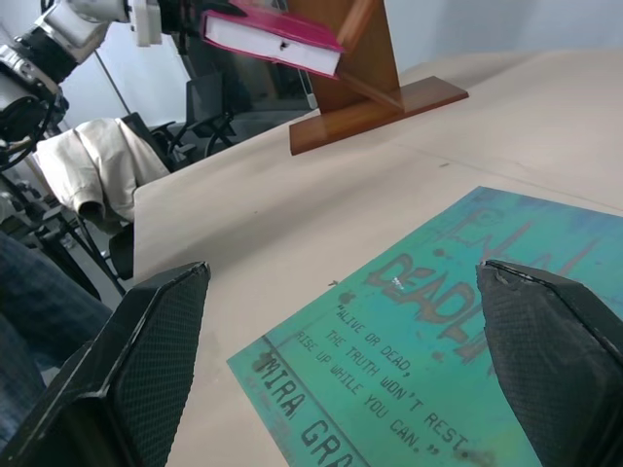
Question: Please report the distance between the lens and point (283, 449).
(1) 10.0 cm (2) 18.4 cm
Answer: (2) 18.4 cm

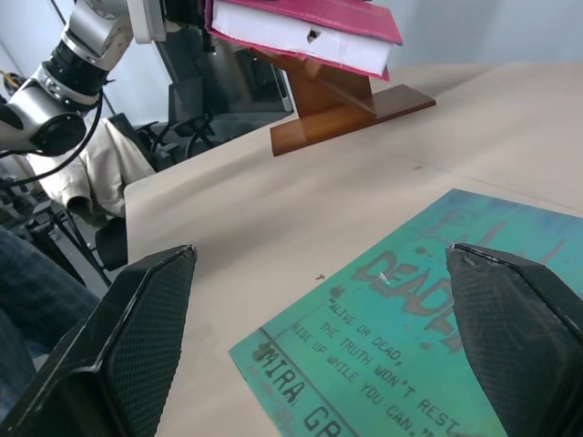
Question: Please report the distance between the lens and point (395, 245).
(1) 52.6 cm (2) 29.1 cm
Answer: (2) 29.1 cm

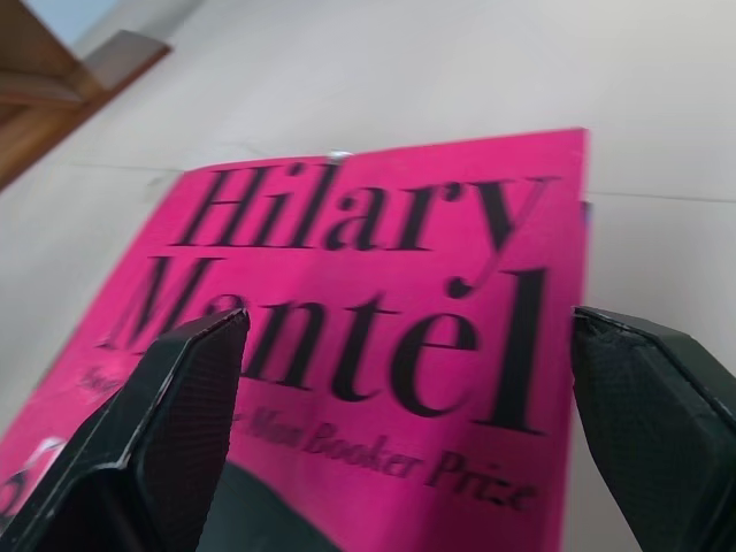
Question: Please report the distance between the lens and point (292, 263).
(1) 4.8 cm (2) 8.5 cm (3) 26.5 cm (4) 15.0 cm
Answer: (4) 15.0 cm

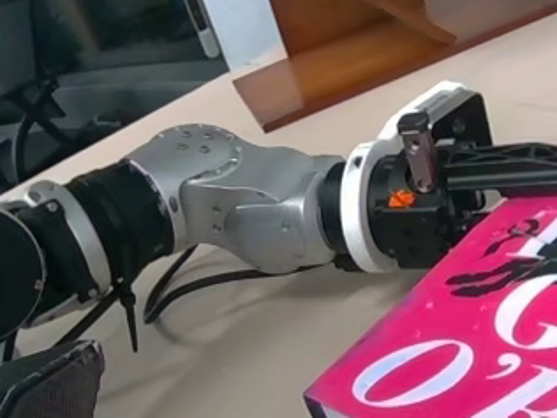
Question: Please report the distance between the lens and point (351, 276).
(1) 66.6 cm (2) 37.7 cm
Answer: (2) 37.7 cm

